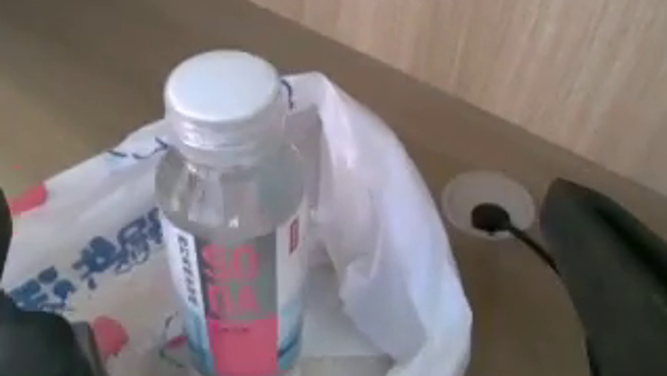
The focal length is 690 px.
Which is at less depth: the surface at (7, 366) or the surface at (567, 86)? -> The surface at (7, 366)
How much further away from here is the surface at (346, 67) than the surface at (523, 26)? -> Around 9.3 cm
How far from the camera would you say the surface at (143, 61) is? -> Around 56.3 cm
Estimate depth: the surface at (362, 343). -> Around 33.4 cm
how far away is the surface at (26, 241) from the camera in this shot -> Around 25.5 cm
What's the distance between the surface at (346, 67) and the surface at (523, 26)? -> Around 13.8 cm
What's the as-the-crow-flies distance from the surface at (7, 366) to the surface at (143, 61)? -> Around 39.6 cm
